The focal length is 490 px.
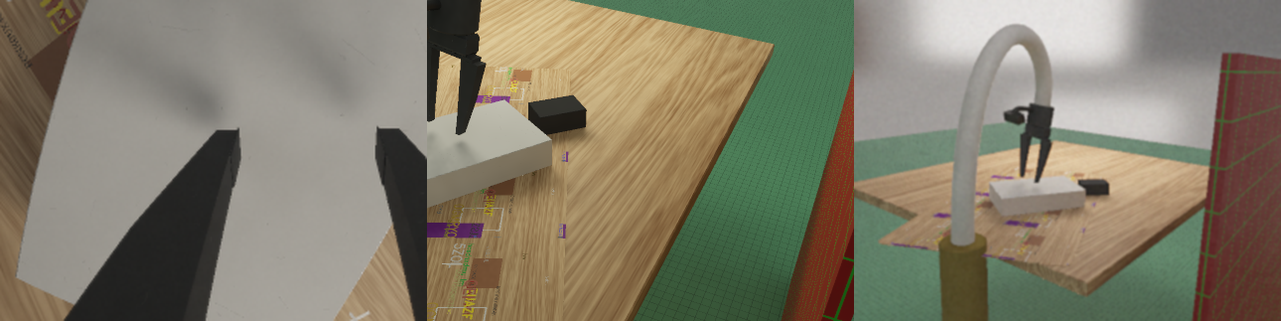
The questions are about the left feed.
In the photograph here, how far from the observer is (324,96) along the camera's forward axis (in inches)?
6.69

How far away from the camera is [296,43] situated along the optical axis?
16.3cm

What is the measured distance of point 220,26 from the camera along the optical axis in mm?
164

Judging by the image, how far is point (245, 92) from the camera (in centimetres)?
17.2
